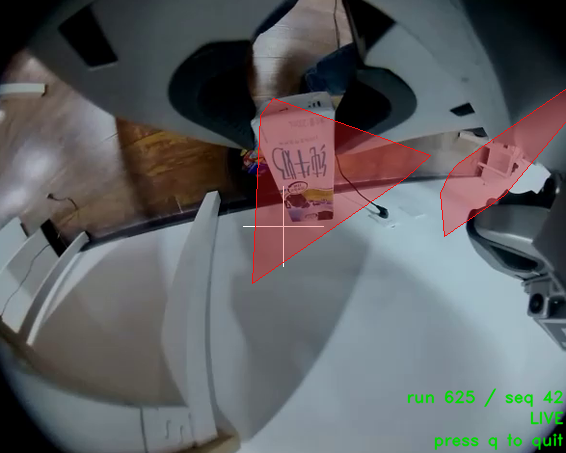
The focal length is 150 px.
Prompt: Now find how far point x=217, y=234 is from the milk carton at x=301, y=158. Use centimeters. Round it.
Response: 45 centimeters

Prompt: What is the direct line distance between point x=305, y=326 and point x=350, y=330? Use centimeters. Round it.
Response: 8 centimeters

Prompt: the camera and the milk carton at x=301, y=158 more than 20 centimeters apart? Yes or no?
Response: No

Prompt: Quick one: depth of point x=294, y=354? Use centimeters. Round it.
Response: 19 centimeters

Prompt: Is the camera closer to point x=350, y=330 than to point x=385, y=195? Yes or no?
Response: Yes

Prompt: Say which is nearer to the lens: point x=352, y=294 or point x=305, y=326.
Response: Point x=305, y=326

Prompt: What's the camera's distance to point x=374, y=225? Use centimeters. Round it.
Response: 45 centimeters

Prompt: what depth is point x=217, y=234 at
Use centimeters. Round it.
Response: 47 centimeters

